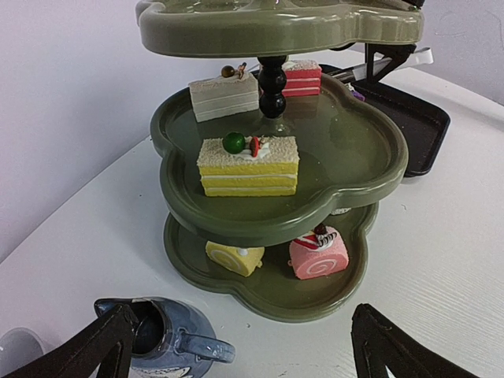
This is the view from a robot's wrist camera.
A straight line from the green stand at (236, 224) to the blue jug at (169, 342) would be 0.110 meters long.
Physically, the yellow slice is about 0.065 meters in length.
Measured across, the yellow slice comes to 0.041 meters.
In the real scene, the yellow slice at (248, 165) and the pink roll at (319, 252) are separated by 0.127 meters, point to point.
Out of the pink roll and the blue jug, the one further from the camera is the pink roll.
